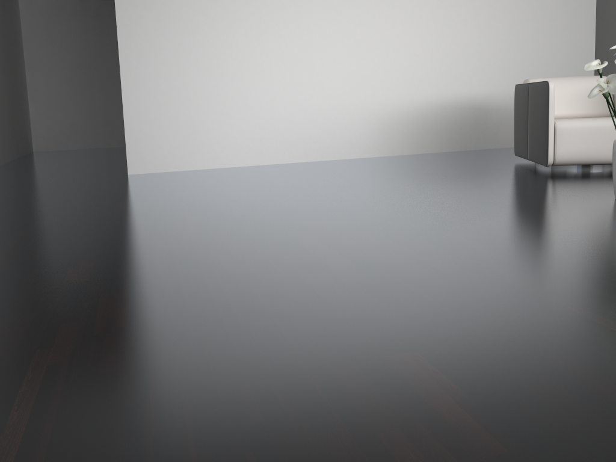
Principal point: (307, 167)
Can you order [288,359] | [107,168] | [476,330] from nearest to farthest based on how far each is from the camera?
[288,359], [476,330], [107,168]

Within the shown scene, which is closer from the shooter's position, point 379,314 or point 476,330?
point 476,330

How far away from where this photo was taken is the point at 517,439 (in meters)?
0.86

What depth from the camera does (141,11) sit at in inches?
180

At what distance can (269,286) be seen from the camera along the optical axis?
5.37ft

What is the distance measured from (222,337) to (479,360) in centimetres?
59

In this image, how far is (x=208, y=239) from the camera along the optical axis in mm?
2256

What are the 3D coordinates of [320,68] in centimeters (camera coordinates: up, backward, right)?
(96, -512, 12)

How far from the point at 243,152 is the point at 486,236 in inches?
124

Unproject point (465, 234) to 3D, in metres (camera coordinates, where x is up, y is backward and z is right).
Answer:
(-0.27, -2.18, 0.65)

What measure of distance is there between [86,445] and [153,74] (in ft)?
13.4

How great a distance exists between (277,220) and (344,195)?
2.45ft

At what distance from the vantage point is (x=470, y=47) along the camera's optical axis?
18.4 feet

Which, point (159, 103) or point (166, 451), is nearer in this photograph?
point (166, 451)

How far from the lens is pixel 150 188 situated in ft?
12.4

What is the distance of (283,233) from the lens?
2.30m

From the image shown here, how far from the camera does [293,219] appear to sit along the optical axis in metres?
2.57

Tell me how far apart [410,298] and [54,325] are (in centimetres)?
96

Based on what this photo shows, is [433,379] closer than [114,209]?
Yes

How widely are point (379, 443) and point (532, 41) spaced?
5.82m

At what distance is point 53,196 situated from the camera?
3.59m

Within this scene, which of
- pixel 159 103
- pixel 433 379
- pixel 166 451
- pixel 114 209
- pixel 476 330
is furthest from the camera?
pixel 159 103

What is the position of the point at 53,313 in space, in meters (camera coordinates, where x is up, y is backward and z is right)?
(-0.41, -1.48, -0.71)
